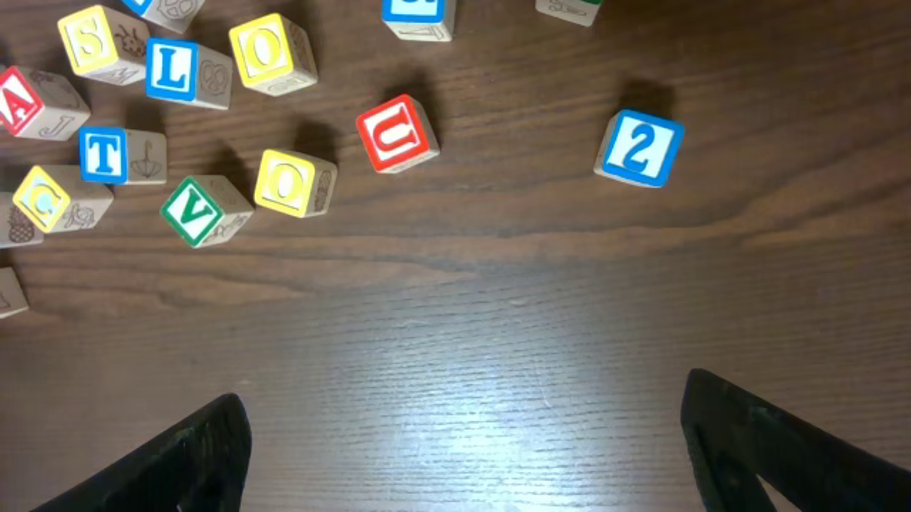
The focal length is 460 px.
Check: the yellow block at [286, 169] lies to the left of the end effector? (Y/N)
Y.
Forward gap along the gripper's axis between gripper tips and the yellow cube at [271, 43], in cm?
Approx. 18.1 cm.
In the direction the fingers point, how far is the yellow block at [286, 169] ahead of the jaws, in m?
Approx. 0.163 m.
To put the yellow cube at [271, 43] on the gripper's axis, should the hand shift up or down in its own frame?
Up.
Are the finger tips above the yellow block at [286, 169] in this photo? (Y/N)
N.
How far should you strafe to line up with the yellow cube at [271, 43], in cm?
9.1 cm left.
